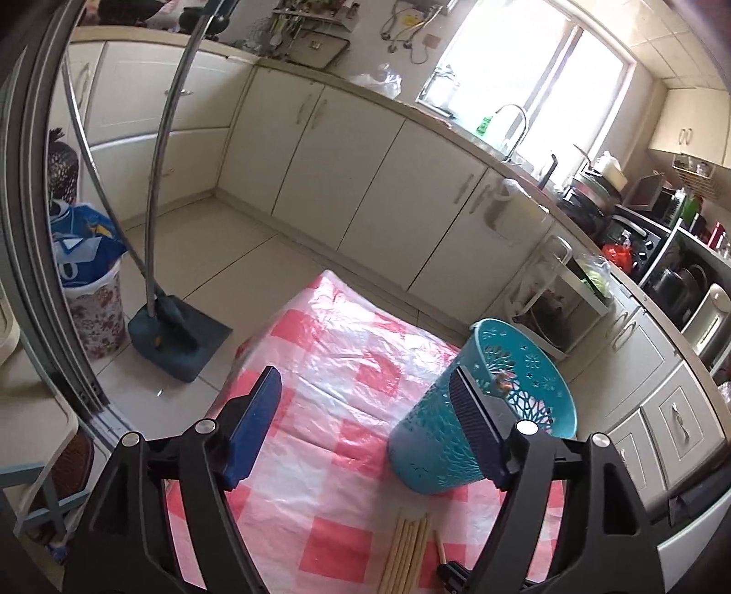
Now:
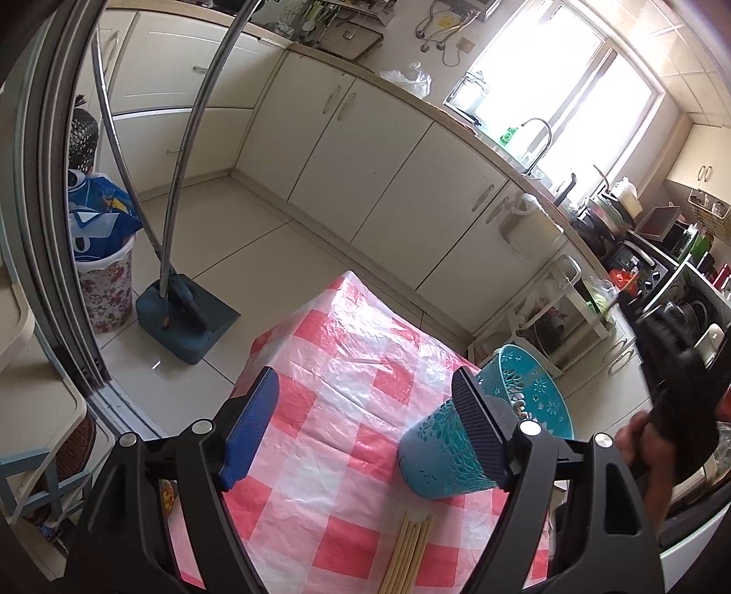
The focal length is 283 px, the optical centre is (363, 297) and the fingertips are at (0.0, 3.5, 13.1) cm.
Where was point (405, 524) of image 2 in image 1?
[401, 522]
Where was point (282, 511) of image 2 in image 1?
[260, 513]
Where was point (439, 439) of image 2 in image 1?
[424, 427]
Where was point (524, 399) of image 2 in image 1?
[517, 379]
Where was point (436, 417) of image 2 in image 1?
[420, 404]
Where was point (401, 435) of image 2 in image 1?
[391, 429]
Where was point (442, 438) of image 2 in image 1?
[427, 426]
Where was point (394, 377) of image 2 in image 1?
[378, 370]
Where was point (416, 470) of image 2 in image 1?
[407, 464]
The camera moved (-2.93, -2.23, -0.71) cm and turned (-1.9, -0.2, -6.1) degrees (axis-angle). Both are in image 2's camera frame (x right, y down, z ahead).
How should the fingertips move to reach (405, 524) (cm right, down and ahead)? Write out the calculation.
Same point in image 1: (401, 522)
Lens distortion: too large to triangulate
Depth ≈ 21.7 cm
Right of the camera ≈ 4.3 cm
Down from the camera ≈ 23.2 cm
Offset = (right, down, depth) - fingertips = (4.3, 23.2, 21.7) - (0.0, 3.5, 13.1) = (4.3, 19.7, 8.6) cm
Between the fingers? no
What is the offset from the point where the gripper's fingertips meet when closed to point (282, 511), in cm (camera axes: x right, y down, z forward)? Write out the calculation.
Same point in image 1: (260, 513)
Lens distortion: too large to triangulate
Depth ≈ 17.6 cm
Right of the camera ≈ -6.7 cm
Down from the camera ≈ 17.8 cm
Offset = (right, down, depth) - fingertips = (-6.7, 17.8, 17.6) - (0.0, 3.5, 13.1) = (-6.7, 14.3, 4.5) cm
Between the fingers? no
